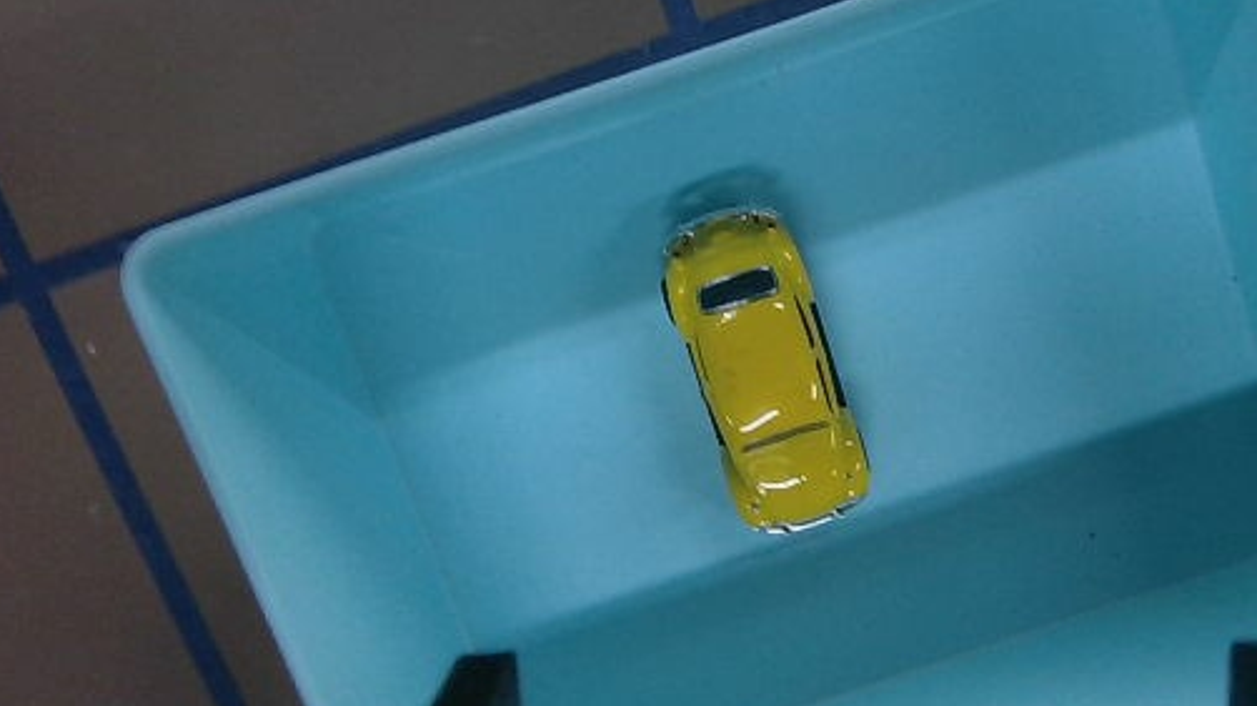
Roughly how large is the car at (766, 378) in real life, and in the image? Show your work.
Real span ≈ 11.2 cm
Edges: (712, 214), (815, 525)
Span in the image = √((815 − 712)² + (525 − 214)²) = 328 px
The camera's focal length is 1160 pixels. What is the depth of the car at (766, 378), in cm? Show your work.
Depth = focal length × real span / span in the image = 1160 × 11.2 / 328 = 39.6 cm
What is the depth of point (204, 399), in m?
0.31
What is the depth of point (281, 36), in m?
0.39
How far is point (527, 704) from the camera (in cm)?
42.1
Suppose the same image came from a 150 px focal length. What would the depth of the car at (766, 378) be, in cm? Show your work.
Depth = focal length × real span / span in the image = 150 × 11.2 / 328 = 5.1 cm
